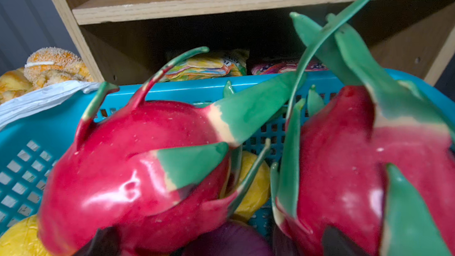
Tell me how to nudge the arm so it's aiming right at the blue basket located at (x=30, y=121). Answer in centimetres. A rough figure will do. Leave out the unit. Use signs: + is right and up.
[-16, +0]
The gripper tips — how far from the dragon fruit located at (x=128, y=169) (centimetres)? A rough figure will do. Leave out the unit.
5
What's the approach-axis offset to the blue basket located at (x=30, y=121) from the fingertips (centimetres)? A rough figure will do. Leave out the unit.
10
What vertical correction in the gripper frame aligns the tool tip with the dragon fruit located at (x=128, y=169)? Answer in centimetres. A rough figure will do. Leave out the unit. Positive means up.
+3
